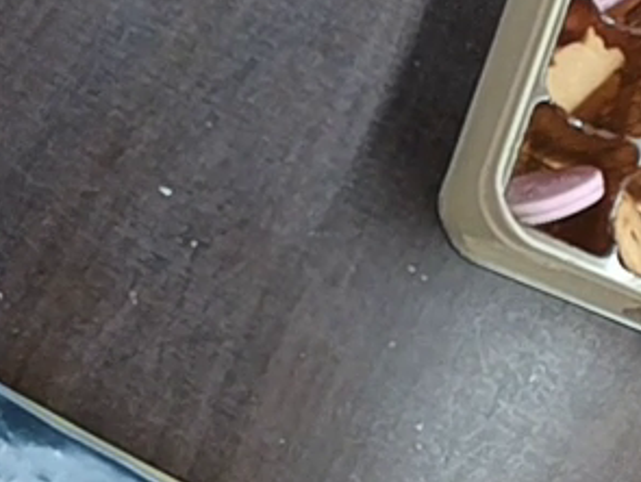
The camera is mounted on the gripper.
Q: Is point [416, 231] less than 40 cm out from the lens?
A: yes
Q: Calculate the distance from point [579, 159] to point [487, 467]. Roughly is fine.
A: ~12 cm
Q: How far is point [248, 77] from me, looking through this camera? Roughly is fine.
A: The depth is 26 cm.
Q: How far from the camera would you say point [355, 359] is? Roughly is fine.
A: Point [355, 359] sits about 26 cm away.
